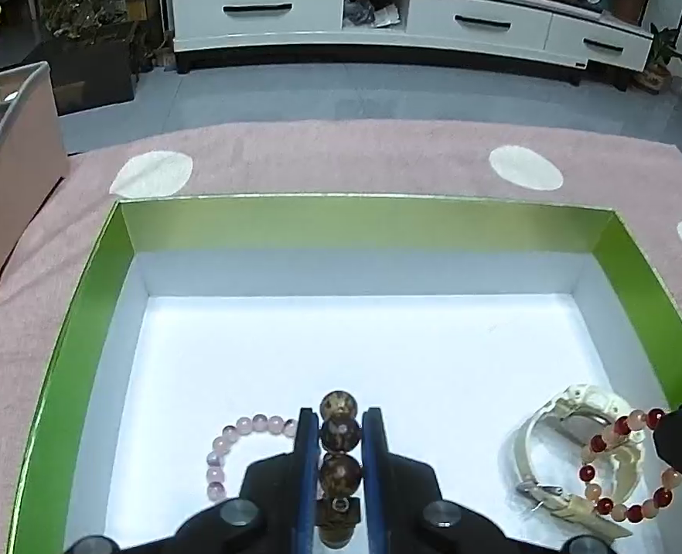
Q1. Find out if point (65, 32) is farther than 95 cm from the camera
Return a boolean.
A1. true

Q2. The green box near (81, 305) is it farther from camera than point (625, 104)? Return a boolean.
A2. false

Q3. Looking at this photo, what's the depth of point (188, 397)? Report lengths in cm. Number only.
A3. 22.3

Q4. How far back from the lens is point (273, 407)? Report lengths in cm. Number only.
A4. 22.3

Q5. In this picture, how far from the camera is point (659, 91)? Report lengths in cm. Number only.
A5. 203.9

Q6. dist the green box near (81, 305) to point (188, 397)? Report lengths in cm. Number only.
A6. 7.4

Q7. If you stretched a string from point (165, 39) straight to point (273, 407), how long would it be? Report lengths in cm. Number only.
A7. 176.6

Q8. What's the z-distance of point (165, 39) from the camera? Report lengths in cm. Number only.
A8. 155.9

